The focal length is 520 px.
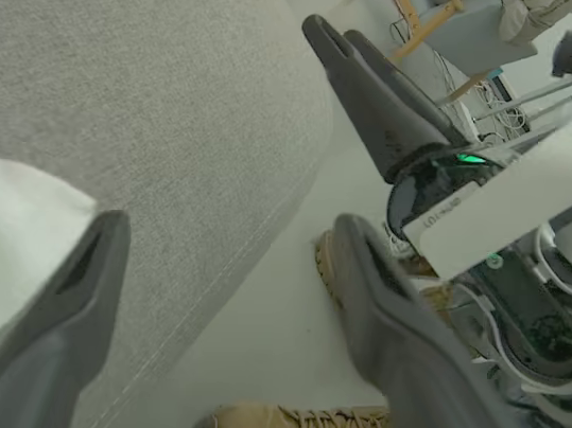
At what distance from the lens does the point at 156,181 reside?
0.224 metres

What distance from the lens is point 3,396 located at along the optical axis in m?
0.063

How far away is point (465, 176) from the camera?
0.637ft

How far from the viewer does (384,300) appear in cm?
8.1

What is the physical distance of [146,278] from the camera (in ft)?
0.679

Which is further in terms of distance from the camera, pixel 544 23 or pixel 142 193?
pixel 544 23

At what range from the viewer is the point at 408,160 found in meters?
0.201

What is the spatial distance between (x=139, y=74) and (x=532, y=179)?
0.167m

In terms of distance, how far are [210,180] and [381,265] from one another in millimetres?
183

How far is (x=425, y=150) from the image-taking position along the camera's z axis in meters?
0.199

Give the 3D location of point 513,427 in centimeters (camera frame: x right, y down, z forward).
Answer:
(2.7, 2.6, 6.6)

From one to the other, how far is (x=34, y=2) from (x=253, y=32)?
188mm

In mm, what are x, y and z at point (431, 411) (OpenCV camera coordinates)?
(18, 25, 69)

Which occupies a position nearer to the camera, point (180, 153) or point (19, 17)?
point (19, 17)

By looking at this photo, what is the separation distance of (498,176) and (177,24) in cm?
18.7

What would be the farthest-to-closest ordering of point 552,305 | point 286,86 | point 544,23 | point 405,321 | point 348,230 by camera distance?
point 544,23 → point 286,86 → point 552,305 → point 348,230 → point 405,321

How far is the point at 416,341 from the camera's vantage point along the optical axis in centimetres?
7.5

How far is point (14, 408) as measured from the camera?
0.062m

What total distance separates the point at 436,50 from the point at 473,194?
2.124 meters

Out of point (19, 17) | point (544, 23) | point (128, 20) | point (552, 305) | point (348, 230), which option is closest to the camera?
point (348, 230)

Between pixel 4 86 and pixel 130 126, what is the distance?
59mm

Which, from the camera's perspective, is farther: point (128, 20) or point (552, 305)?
point (128, 20)

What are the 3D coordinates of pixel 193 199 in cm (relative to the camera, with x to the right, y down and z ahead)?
(-4.4, -0.7, 24.5)
